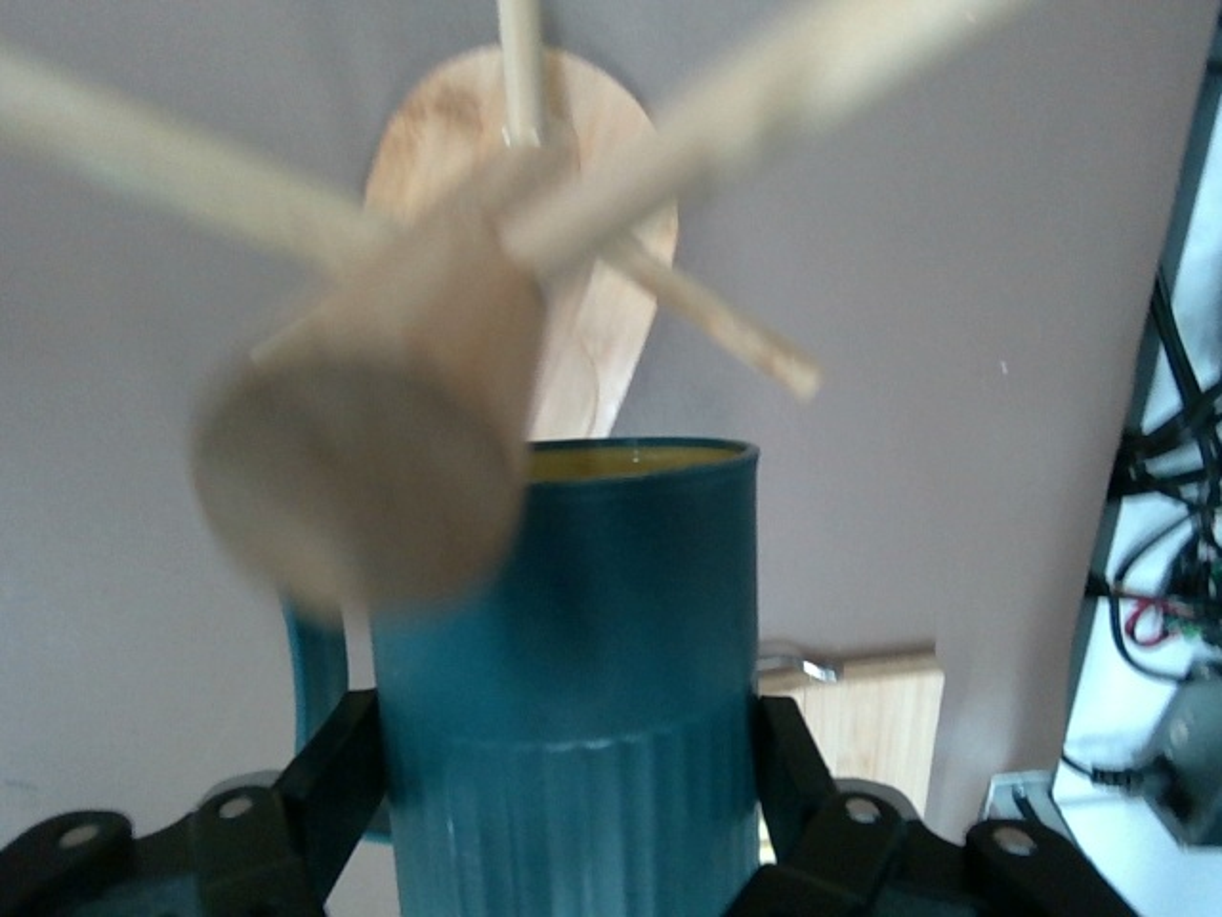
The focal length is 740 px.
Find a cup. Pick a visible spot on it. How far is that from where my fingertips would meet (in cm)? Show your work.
Where the fingertips would meet: pixel (570, 746), depth ≈ 16.4 cm
Cup: pixel (566, 705), depth ≈ 11.2 cm
Ahead = object depth - fingertip depth = 11.2 - 16.4 = -5.2 cm
Right of the fingertips ≈ 0.3 cm
Down from the fingertips ≈ -2.6 cm
Straight-line distance = √(ahead² + right² + down²) = √((-5.2)² + 0.3² + (-2.6)²) = 5.8 cm
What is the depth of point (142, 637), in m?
0.427
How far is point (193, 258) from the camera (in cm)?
32.7
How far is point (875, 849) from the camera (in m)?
0.101
